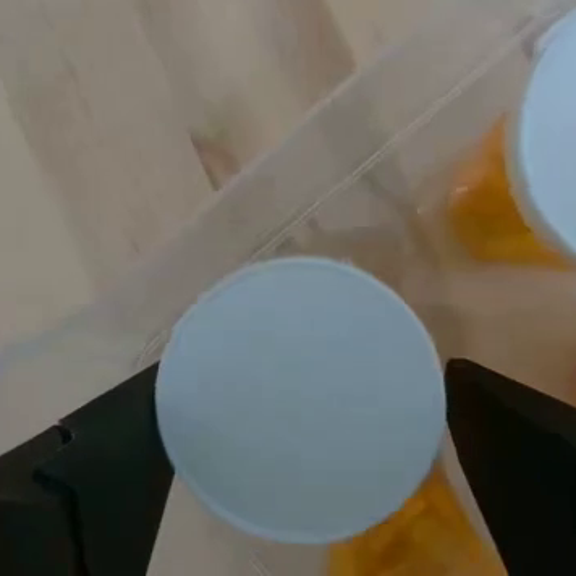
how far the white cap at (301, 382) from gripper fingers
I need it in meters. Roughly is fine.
0.03 m
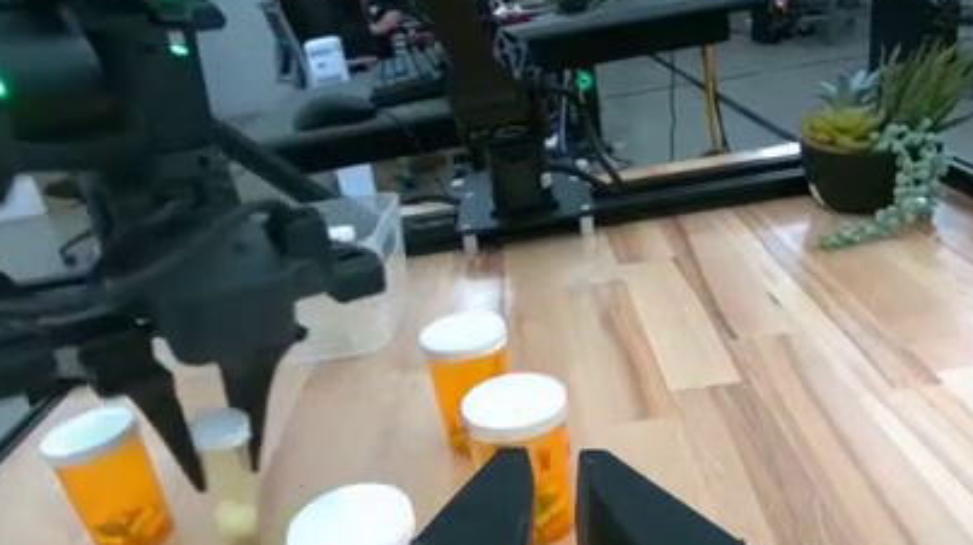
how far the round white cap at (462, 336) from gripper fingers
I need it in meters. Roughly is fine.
0.30 m
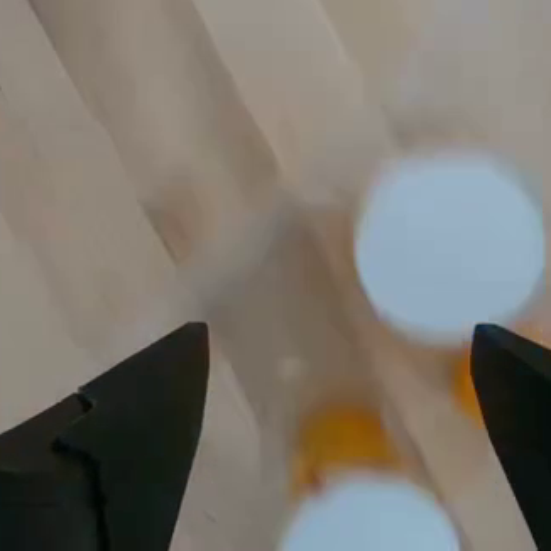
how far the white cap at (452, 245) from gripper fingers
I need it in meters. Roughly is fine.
0.04 m
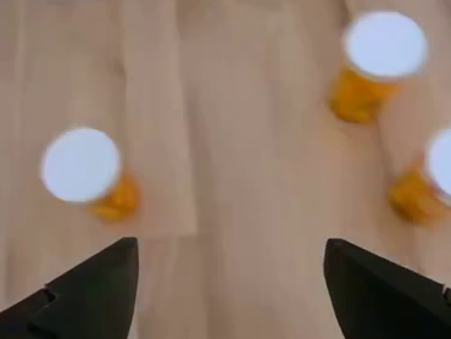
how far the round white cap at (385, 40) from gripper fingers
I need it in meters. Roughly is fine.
0.18 m
